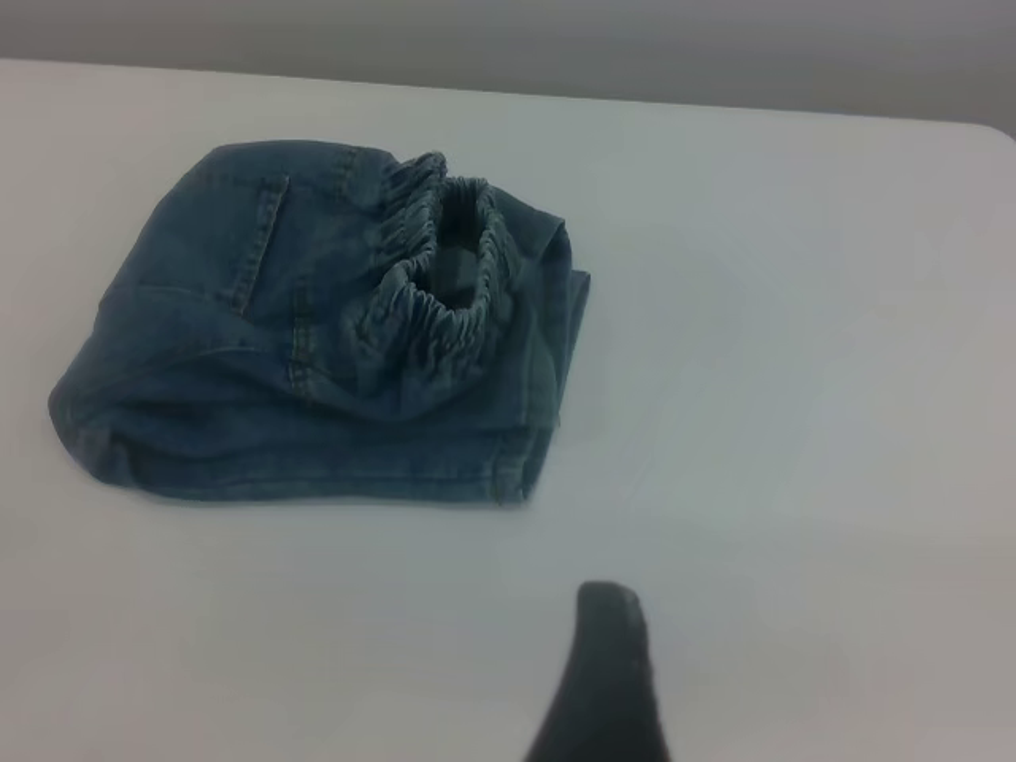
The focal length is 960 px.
estimated width of the pants (centimeters)	28
camera range to the pants (centimeters)	52
